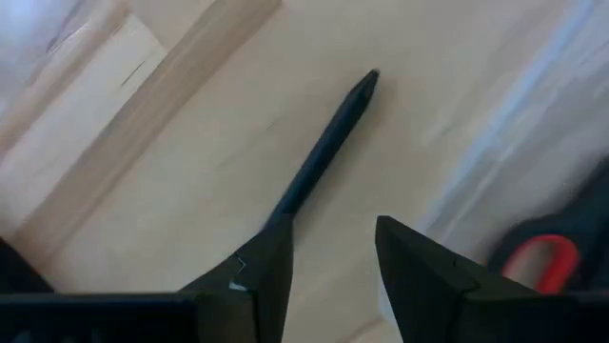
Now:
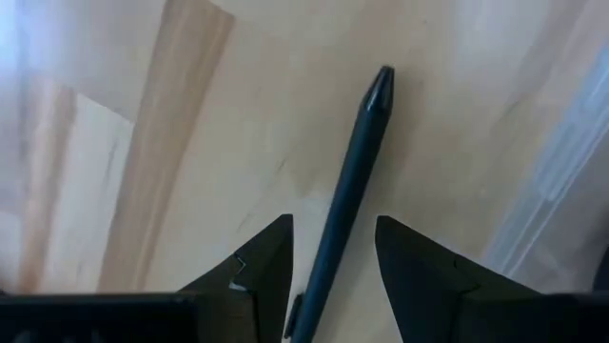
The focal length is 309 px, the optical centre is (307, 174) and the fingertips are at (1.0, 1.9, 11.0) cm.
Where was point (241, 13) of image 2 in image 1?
[288, 1]
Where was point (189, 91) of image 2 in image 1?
[225, 42]
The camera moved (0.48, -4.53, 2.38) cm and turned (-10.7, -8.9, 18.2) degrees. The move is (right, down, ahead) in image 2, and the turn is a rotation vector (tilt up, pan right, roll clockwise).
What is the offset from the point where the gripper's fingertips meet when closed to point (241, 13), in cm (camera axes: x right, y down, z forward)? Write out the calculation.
Same point in image 1: (288, 1)
Lens distortion: small
Corrected for the turn = (288, 1) rotated by (10.7, 8.9, -18.2) degrees = (267, -72)
Disparity in y = -72 - 13 = -85 px
Pixels from centre = -72 - 174 = -246 px
Depth = (focal length * move down - pixels from centre * move ahead) / disparity = (309 * (-4.53) - (-246) * 2.38) / (-85) = (-1399.77 - (-585.48)) / (-85) = -814.29 / (-85) = 9.6 cm
Right of the camera = (x - centre x) * depth / focal length = (241 - 307) * 9.6 / 309 = -2.1 cm
Down from the camera = (y - centre y) * depth / focal length = (13 - 174) * 9.6 / 309 = -5.0 cm
From the fingertips = (right, down, depth) - fingertips = (-2.1, -5.0, 9.6) - (1.0, 1.9, 11.0) = (-3.1, -6.9, -1.4) cm
Between the fingers? no
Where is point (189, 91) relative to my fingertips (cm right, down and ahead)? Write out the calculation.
Same point in image 1: (225, 42)
Lens distortion: small
Corrected for the turn = (225, 42) rotated by (10.7, 8.9, -18.2) degrees = (221, 3)
Disparity in y = 3 - 91 = -88 px
Pixels from centre = 3 - 174 = -171 px
Depth = (focal length * move down - pixels from centre * move ahead) / disparity = (309 * (-4.53) - (-171) * 2.38) / (-88) = (-1399.77 - (-406.98)) / (-88) = -992.79 / (-88) = 11.3 cm
Right of the camera = (x - centre x) * depth / focal length = (189 - 307) * 11.3 / 309 = -4.3 cm
Down from the camera = (y - centre y) * depth / focal length = (91 - 174) * 11.3 / 309 = -3.0 cm
From the fingertips = (right, down, depth) - fingertips = (-4.3, -3.0, 11.3) - (1.0, 1.9, 11.0) = (-5.3, -4.9, 0.3) cm
Between the fingers? no
